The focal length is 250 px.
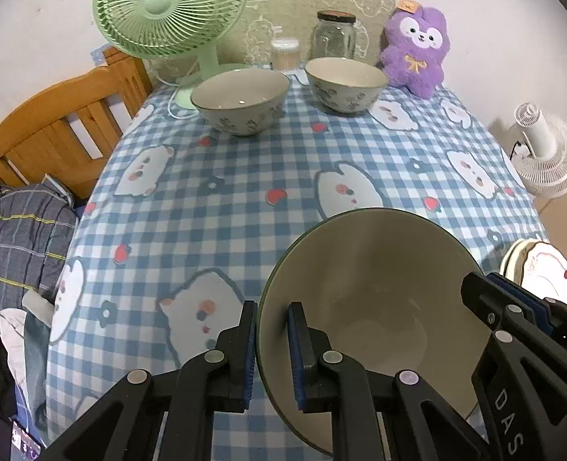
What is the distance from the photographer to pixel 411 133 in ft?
1.11

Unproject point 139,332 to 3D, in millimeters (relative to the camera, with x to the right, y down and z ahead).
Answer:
(-133, 94, 191)

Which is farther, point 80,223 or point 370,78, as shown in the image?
point 370,78

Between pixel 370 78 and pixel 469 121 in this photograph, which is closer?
pixel 370 78

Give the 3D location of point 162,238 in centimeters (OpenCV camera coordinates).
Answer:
(-12.7, 0.8, 24.4)

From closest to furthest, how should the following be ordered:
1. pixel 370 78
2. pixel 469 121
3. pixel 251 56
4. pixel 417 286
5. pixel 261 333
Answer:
pixel 261 333 → pixel 417 286 → pixel 370 78 → pixel 469 121 → pixel 251 56

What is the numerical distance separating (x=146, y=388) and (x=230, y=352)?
32 millimetres

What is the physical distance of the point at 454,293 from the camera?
0.395 ft

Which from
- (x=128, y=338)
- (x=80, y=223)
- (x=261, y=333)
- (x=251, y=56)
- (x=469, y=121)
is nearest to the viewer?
(x=261, y=333)

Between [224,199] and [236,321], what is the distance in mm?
134

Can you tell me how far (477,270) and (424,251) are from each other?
0.117 feet

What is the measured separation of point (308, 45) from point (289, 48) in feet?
0.30

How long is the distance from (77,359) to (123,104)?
59.1cm

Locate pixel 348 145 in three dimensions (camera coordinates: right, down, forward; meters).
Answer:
(0.088, -0.113, 0.315)

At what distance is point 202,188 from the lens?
27.9 centimetres

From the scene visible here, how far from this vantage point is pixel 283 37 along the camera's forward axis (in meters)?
0.42

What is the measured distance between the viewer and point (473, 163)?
31.0cm

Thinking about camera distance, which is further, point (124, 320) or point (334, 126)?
point (334, 126)

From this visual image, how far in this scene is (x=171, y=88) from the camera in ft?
1.44

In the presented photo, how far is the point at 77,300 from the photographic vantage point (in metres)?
0.20

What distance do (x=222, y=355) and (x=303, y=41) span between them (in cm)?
57.7

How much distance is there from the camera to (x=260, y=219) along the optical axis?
0.834 ft

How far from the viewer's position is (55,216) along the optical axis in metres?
0.54
